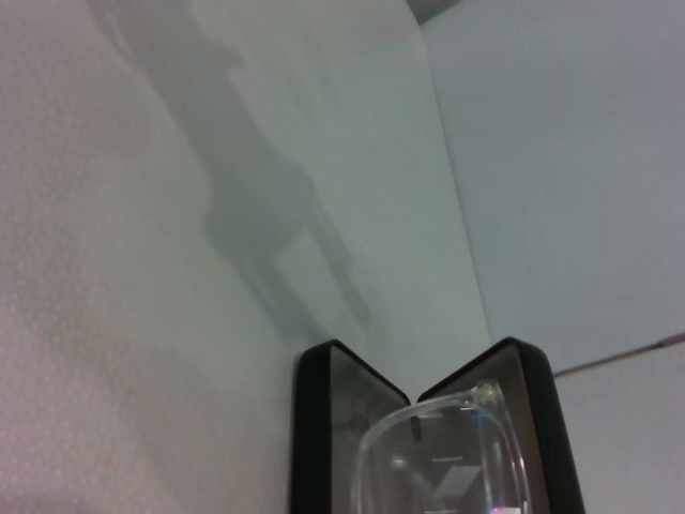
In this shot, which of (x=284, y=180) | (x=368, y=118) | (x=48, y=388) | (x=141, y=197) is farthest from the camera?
(x=368, y=118)

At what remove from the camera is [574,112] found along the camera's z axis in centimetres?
52.4

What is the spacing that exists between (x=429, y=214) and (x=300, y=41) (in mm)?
172

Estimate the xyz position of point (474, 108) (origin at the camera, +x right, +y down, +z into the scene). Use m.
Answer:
(0.112, -0.135, 0.582)

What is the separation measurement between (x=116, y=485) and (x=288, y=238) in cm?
13.3

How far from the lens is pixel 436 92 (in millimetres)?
615

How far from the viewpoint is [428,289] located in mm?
419

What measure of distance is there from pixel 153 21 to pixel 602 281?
1.163ft

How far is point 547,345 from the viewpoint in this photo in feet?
1.542

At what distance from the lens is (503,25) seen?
59.9 centimetres

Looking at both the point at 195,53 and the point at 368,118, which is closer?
the point at 195,53

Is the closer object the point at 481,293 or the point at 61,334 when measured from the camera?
the point at 61,334

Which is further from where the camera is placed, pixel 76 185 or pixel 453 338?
pixel 453 338

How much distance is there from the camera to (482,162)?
21.96 inches

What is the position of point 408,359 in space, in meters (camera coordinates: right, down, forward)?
(0.031, 0.053, 0.346)

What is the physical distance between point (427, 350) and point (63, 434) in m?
0.255

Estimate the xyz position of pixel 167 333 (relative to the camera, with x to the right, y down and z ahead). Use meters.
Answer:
(-0.053, 0.021, 0.189)

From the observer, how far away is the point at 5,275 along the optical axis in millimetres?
150

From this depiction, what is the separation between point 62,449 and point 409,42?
20.60 inches

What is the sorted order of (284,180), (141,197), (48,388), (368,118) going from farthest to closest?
(368,118) → (284,180) → (141,197) → (48,388)

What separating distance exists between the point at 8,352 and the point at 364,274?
0.206m

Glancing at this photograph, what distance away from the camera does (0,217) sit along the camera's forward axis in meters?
0.153

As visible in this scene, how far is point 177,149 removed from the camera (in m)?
0.219
